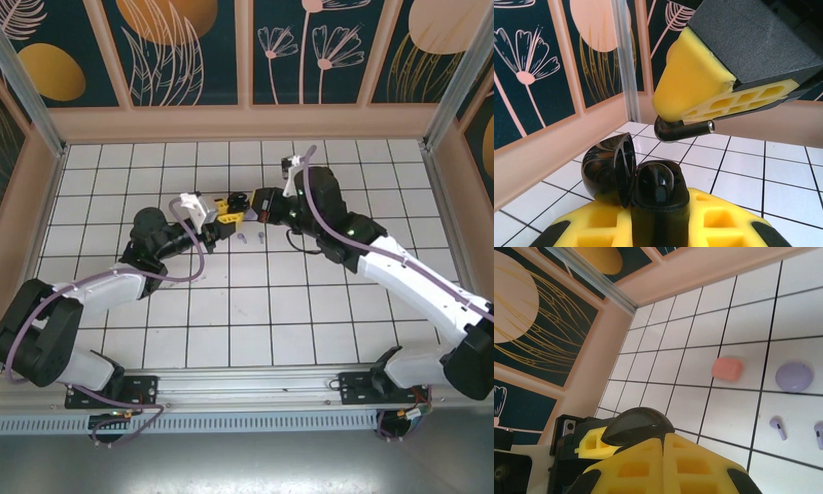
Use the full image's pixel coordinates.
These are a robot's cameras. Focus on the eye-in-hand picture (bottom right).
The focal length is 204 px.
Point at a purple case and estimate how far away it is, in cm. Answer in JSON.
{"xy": [793, 376], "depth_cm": 31.0}
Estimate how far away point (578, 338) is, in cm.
70.4
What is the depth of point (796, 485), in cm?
27.0
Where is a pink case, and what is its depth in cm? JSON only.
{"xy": [727, 369], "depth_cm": 39.3}
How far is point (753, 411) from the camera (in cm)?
34.6
